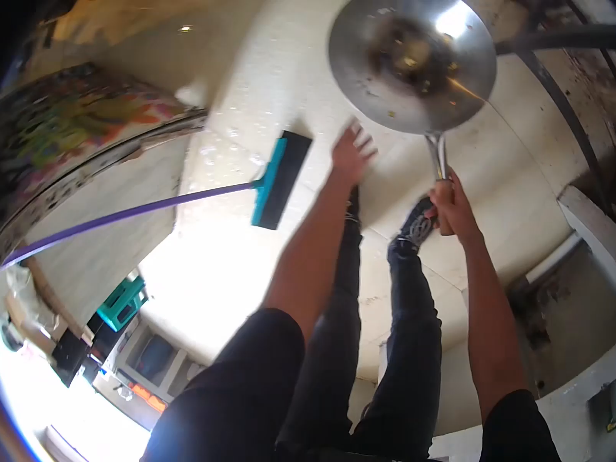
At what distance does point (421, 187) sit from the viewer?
0.683 metres

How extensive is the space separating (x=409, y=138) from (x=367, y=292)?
0.674m

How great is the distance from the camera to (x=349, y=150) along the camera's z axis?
0.437 meters

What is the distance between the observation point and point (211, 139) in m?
0.780

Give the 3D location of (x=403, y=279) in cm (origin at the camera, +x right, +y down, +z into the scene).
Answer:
(24.8, 12.8, 57.4)

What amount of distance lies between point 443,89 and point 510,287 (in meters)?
0.892

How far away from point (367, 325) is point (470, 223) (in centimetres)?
85.7

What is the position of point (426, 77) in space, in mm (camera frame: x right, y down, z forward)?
(268, -367, 419)

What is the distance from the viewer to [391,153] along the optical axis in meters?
0.664

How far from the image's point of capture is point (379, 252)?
855 mm

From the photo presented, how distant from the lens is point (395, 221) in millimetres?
775

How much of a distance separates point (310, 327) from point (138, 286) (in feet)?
6.531

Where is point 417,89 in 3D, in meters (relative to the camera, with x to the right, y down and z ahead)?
(0.248, -0.334, 0.438)

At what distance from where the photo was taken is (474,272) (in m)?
0.331

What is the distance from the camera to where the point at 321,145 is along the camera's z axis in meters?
0.700

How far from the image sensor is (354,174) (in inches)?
16.64
